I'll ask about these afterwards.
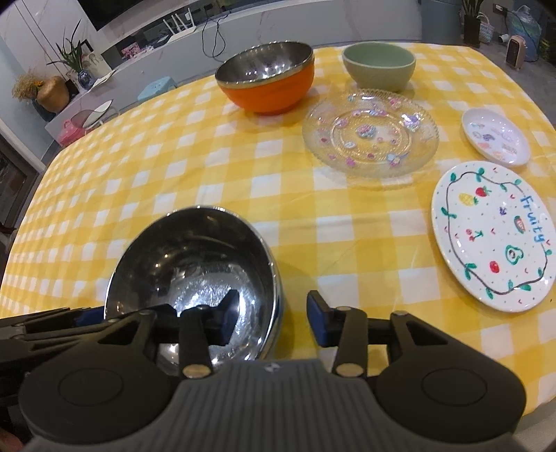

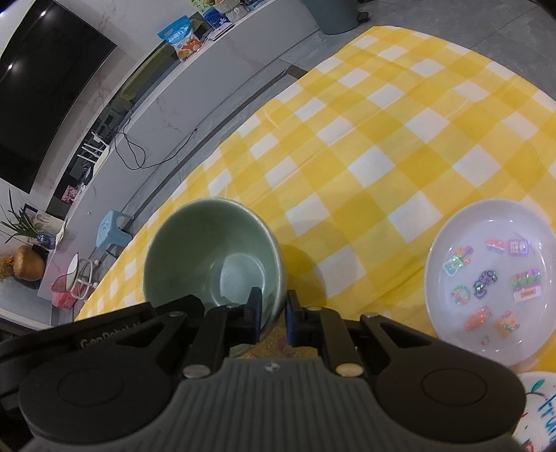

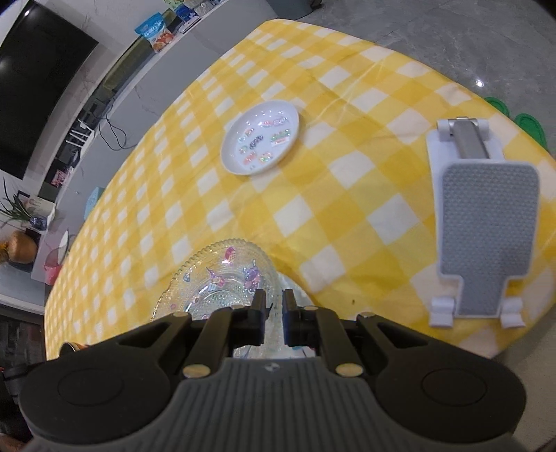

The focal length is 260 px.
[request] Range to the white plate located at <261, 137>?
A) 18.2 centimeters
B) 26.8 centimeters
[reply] B
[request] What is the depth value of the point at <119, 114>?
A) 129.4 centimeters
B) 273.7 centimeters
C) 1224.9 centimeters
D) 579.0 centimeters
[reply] A
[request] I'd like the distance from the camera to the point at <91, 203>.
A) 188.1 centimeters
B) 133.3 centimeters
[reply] B
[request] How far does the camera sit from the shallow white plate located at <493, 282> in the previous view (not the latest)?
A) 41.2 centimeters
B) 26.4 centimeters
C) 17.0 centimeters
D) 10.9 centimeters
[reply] D
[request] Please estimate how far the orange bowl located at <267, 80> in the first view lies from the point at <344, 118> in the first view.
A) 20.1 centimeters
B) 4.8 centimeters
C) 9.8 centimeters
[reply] C
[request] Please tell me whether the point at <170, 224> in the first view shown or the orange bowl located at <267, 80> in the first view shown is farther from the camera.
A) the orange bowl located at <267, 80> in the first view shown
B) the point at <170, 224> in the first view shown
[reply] A
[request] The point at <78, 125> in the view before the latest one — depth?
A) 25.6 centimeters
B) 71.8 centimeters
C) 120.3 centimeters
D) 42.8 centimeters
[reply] C
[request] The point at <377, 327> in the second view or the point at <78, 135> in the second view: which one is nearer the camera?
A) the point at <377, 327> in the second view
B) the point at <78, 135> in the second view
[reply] A
